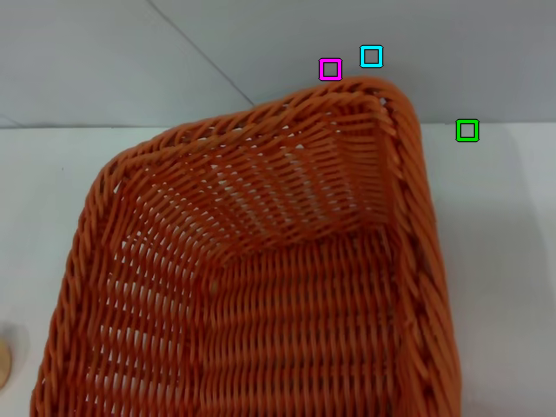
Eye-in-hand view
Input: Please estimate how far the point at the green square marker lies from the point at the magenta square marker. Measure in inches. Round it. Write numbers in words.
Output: four inches
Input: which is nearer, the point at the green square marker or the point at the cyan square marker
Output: the point at the cyan square marker
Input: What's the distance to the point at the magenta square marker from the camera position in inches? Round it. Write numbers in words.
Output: twelve inches
